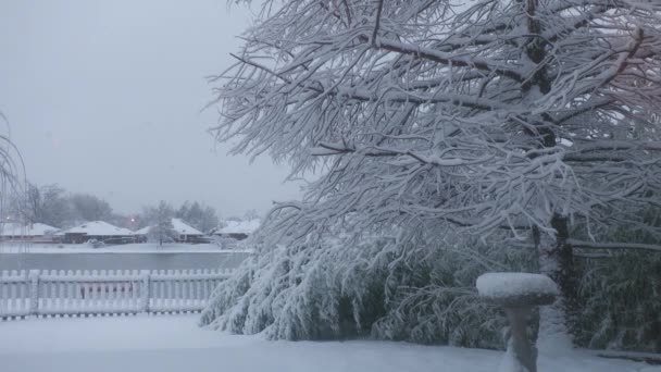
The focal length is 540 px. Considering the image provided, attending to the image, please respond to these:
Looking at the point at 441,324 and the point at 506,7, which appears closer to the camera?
the point at 506,7

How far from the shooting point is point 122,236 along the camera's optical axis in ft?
210

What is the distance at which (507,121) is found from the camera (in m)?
5.27

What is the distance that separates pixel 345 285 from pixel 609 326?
314 cm

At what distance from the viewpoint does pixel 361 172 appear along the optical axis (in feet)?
16.7

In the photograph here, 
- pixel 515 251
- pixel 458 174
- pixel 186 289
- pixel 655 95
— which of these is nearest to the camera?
pixel 458 174

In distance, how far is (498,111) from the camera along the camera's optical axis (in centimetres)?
512

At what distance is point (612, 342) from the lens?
20.7ft

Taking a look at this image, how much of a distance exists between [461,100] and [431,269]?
8.86ft

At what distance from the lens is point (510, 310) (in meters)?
3.74

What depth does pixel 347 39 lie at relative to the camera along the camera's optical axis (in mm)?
4871

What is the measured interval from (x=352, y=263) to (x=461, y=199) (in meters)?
2.10

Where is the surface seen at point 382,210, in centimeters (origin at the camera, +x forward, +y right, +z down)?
(474, 45, 21)

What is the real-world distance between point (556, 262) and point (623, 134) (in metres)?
1.65

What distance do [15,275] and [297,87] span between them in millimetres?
8402

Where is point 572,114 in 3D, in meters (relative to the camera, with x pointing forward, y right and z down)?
(5.43, 2.43, -0.72)

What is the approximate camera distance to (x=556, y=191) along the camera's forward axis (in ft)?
14.3

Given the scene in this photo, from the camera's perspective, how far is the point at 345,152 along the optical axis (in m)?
4.72

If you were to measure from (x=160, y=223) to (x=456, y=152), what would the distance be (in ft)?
203

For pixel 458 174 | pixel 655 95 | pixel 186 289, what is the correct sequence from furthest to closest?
pixel 186 289
pixel 655 95
pixel 458 174

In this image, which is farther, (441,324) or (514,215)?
(441,324)

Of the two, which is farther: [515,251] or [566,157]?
[515,251]

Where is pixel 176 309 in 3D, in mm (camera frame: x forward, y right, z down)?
(11516, -3281, 2632)
